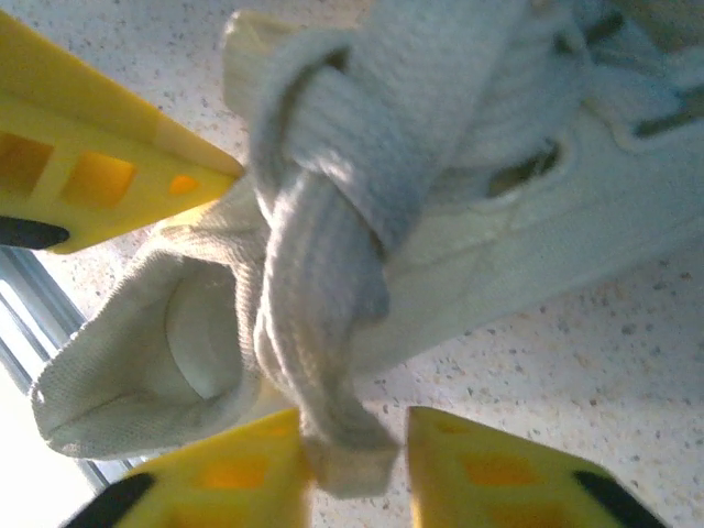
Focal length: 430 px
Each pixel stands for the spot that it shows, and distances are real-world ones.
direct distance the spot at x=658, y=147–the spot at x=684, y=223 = 0.021 m
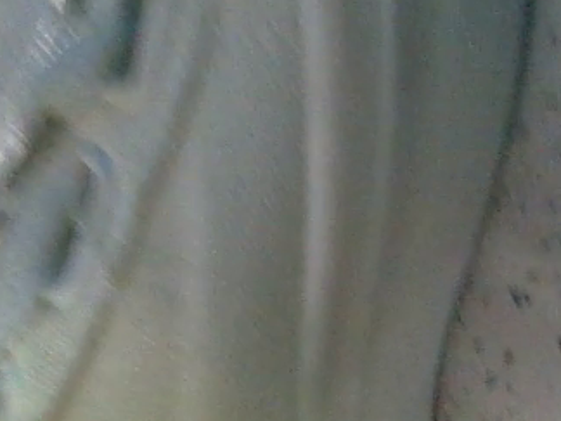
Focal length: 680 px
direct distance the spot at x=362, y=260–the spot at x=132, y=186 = 0.035 m
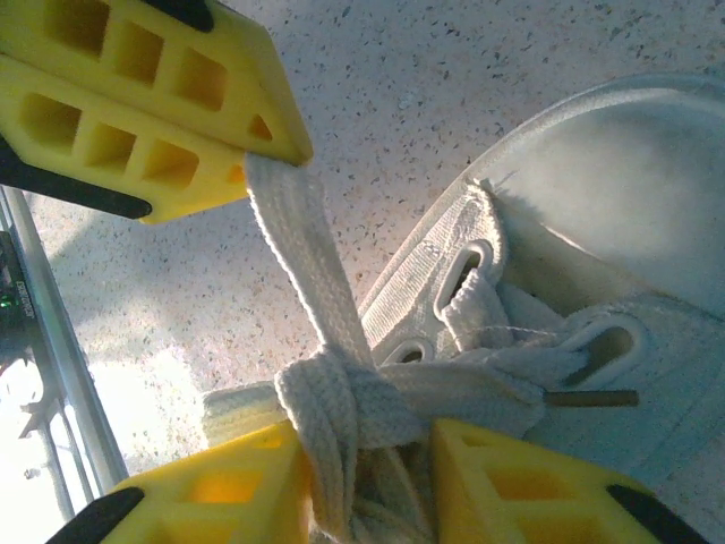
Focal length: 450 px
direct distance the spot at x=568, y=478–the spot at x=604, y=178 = 0.068 m
